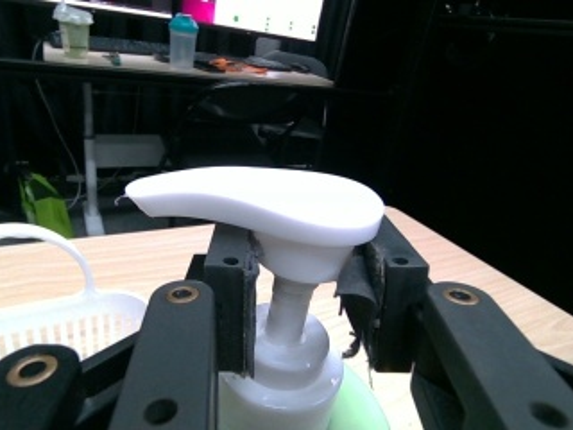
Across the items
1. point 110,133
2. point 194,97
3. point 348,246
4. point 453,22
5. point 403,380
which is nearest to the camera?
point 348,246

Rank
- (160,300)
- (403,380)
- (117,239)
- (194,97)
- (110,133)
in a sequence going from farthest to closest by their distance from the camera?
(110,133), (194,97), (117,239), (403,380), (160,300)

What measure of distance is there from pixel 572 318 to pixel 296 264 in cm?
60.1

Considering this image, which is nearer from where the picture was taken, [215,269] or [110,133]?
[215,269]

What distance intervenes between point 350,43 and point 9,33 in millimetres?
1179

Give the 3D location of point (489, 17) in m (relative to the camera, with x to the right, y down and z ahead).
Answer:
(0.619, -0.605, 1.215)

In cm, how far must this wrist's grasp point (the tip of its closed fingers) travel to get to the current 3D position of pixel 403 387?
32.0

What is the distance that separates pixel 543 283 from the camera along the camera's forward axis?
1.20 m

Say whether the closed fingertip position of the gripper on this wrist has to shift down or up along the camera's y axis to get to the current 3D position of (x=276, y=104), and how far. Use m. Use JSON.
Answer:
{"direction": "up", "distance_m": 0.396}

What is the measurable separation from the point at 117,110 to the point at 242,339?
2.00 m

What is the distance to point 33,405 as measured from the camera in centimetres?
4.8

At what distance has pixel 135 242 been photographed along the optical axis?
1.669ft

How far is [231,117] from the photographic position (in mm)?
1327

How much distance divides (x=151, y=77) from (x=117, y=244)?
70.4cm

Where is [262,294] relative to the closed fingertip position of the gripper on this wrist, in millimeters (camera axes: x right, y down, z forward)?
(-32, 86, 343)

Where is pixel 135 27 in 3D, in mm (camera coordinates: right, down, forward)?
(-638, -788, 1595)

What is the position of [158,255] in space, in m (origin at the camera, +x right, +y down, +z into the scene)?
(-0.166, 0.052, 0.494)

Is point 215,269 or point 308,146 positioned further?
point 308,146

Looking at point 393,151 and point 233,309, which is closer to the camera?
point 233,309

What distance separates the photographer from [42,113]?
1.66 m

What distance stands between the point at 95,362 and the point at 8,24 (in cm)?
165.6

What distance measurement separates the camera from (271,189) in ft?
0.33

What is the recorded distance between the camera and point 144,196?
10.1cm

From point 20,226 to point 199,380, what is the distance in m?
0.23

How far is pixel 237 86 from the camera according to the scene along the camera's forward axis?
3.682ft

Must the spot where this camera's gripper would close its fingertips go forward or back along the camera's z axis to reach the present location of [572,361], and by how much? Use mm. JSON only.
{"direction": "forward", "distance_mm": 345}

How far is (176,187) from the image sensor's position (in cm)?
9.8
